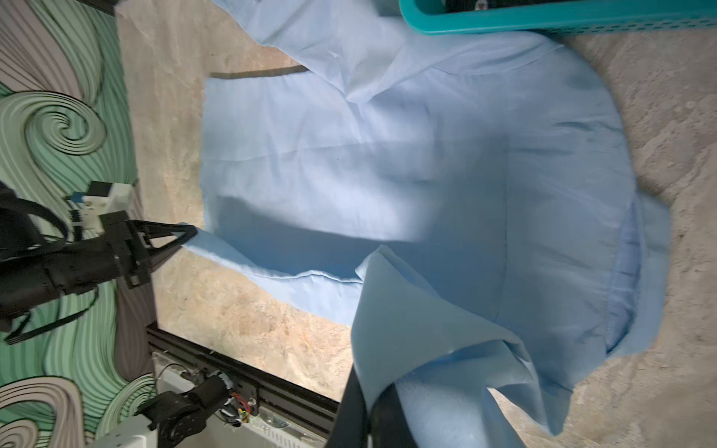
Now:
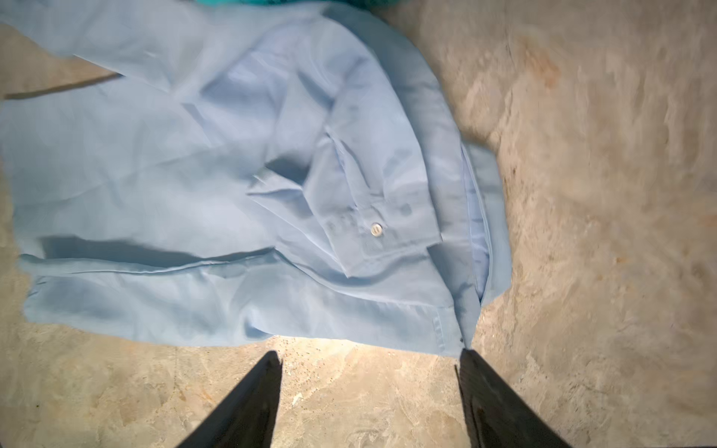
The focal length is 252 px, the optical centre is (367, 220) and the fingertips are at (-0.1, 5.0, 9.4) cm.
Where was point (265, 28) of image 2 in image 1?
[456, 51]
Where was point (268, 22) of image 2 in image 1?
[461, 46]
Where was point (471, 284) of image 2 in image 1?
[599, 334]
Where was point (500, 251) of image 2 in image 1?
[647, 313]
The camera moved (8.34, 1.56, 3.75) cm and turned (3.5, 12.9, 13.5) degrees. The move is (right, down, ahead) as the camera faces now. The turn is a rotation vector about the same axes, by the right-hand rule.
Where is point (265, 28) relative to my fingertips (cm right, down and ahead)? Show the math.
Match in image 1: (456, 51)
Lens distortion: small
Corrected for the turn = (456, 51) rotated by (-3.5, -12.9, -13.5) degrees = (358, 69)
Shift in x = 358 - 265 = 93 px
Pixels from centre = 358 - 367 = -9 px
Depth = (focal length * move right - pixels from centre * move ahead) / shift = (252 * 8.34 - (-9) * 3.75) / 93 = (2101.68 - (-33.75)) / 93 = 2135.43 / 93 = 23.0 cm
Right of the camera ≈ -9.3 cm
Down from the camera ≈ -16.5 cm
From the fingertips = (right, down, depth) - fingertips = (-9.3, -16.5, 23.0) - (-0.1, 5.0, 9.4) = (-9.2, -21.5, 13.6) cm
Is that point where the fingertips would close? no
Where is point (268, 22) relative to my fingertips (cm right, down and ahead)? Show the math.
Match in image 1: (461, 46)
Lens distortion: small
Corrected for the turn = (461, 46) rotated by (-3.5, -12.9, -13.5) degrees = (361, 64)
Shift in x = 361 - 268 = 93 px
Pixels from centre = 361 - 367 = -6 px
Depth = (focal length * move right - pixels from centre * move ahead) / shift = (252 * 8.34 - (-6) * 3.75) / 93 = (2101.68 - (-22.5)) / 93 = 2124.18 / 93 = 22.8 cm
Right of the camera ≈ -9.0 cm
Down from the camera ≈ -16.9 cm
From the fingertips = (right, down, depth) - fingertips = (-9.0, -16.9, 22.8) - (-0.1, 5.0, 9.4) = (-8.9, -21.9, 13.4) cm
Is that point where the fingertips would close? no
